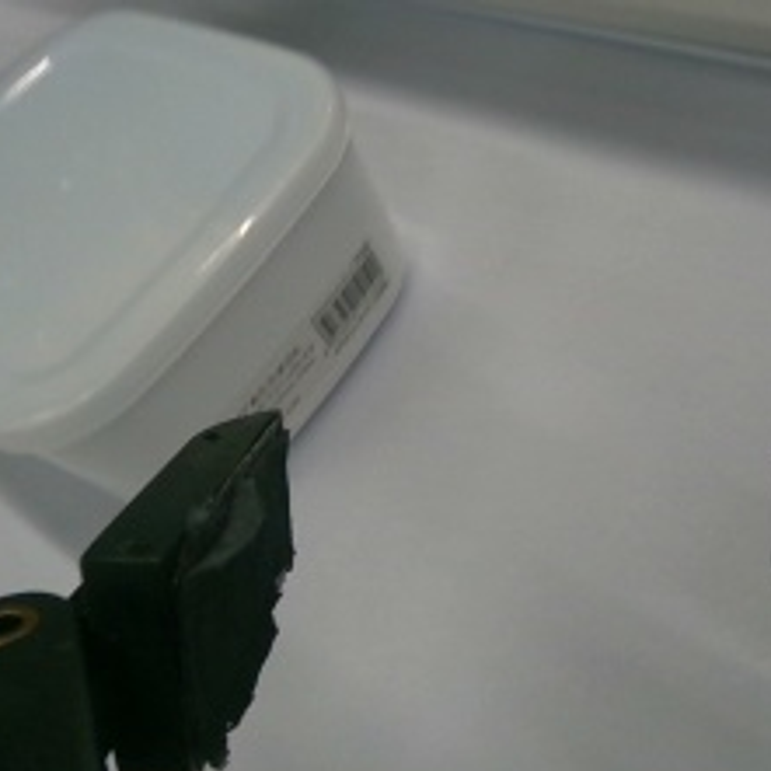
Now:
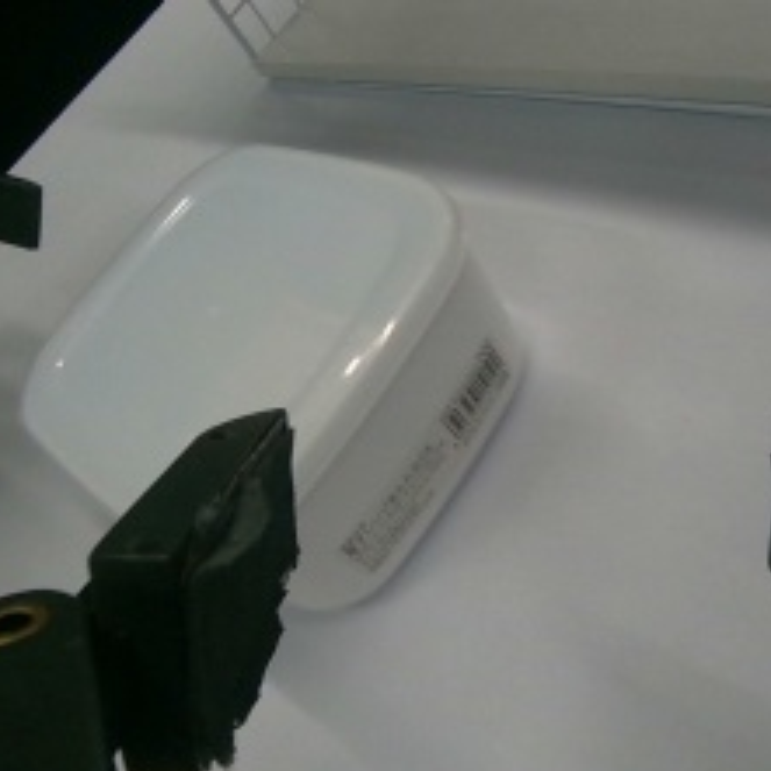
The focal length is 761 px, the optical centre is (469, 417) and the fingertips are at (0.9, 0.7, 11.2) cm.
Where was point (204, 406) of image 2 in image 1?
[43, 295]
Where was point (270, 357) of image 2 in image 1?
[118, 246]
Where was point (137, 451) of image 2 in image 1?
out of view
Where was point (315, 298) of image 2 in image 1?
[174, 181]
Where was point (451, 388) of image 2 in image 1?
[324, 290]
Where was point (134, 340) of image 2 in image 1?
out of view
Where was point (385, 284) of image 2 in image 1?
[252, 173]
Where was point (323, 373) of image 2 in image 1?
[171, 265]
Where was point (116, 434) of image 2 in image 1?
out of view
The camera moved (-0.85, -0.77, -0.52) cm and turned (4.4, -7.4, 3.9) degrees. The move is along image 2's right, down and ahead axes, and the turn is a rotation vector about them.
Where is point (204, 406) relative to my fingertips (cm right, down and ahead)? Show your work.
In image 1: (43, 295)
Lens distortion: small
With the camera's turn undone = (43, 295) rotated by (-4.4, 7.4, -3.9) degrees = (162, 384)
Shift in x = 162 − 204 = -42 px
Pixels from centre = 162 − 469 = -307 px
Depth = (focal length × move right − pixels from centre × move ahead) ÷ shift = (761 × (-0.85) − (-307) × (-0.52)) ÷ (-42) = (-646.85 − 159.64) ÷ (-42) = -806.49 ÷ (-42) = 19.2 cm
Right of the camera = (x − centre x) × depth ÷ focal length = (204 − 469) × 19.2 ÷ 761 = -6.7 cm
Down from the camera = (y − centre y) × depth ÷ focal length = (406 − 417) × 19.2 ÷ 761 = -0.3 cm
Offset = (right, down, depth) − fingertips = (-6.7, -0.3, 19.2) − (0.9, 0.7, 11.2) = (-7.6, -1.0, 8.0) cm
Between the fingers? no
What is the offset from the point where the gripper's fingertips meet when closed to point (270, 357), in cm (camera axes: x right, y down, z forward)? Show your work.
In image 1: (118, 246)
Lens distortion: small
With the camera's turn undone = (118, 246) rotated by (-4.4, 7.4, -3.9) degrees = (227, 333)
Shift in x = 227 − 270 = -43 px
Pixels from centre = 227 − 469 = -242 px
Depth = (focal length × move right − pixels from centre × move ahead) ÷ shift = (761 × (-0.85) − (-242) × (-0.52)) ÷ (-43) = (-646.85 − 125.84) ÷ (-43) = -772.69 ÷ (-43) = 18.0 cm
Right of the camera = (x − centre x) × depth ÷ focal length = (270 − 469) × 18.0 ÷ 761 = -4.7 cm
Down from the camera = (y − centre y) × depth ÷ focal length = (357 − 417) × 18.0 ÷ 761 = -1.4 cm
Offset = (right, down, depth) − fingertips = (-4.7, -1.4, 18.0) − (0.9, 0.7, 11.2) = (-5.6, -2.1, 6.8) cm
Between the fingers? no
